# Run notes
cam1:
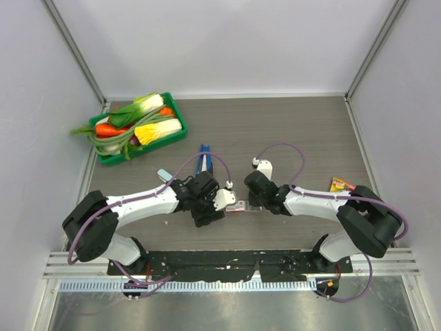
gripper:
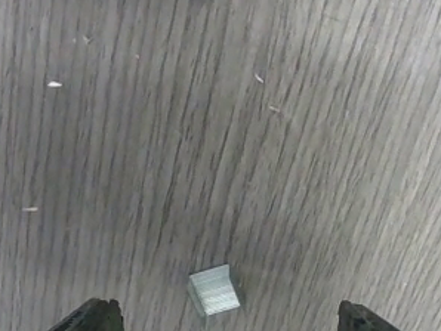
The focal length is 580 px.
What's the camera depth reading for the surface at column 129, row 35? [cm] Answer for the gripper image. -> 14.2
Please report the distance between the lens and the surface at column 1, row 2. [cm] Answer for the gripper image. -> 14.1
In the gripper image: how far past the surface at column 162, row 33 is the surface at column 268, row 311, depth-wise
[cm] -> 2.3
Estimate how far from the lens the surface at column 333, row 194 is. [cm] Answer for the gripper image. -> 15.3
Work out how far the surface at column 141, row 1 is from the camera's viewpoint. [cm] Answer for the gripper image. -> 14.0
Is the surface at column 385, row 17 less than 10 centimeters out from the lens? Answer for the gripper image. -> no
